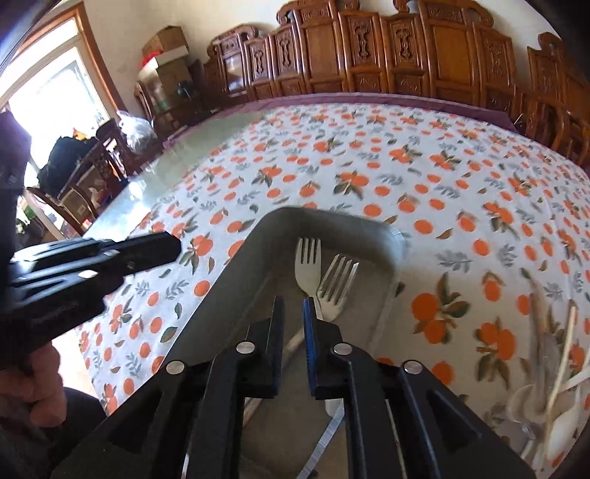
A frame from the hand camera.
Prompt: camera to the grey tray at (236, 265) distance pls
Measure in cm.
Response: Close to 18.0cm.

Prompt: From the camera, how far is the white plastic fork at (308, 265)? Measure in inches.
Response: Roughly 8.0in from the viewpoint.

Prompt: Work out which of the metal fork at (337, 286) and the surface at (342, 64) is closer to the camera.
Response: Pretty sure it's the metal fork at (337, 286).

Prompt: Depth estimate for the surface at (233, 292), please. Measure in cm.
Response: Maybe 18.2cm.

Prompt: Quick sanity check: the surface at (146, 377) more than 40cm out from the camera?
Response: no

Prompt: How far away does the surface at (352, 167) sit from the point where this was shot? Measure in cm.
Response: 30.9cm, roughly.

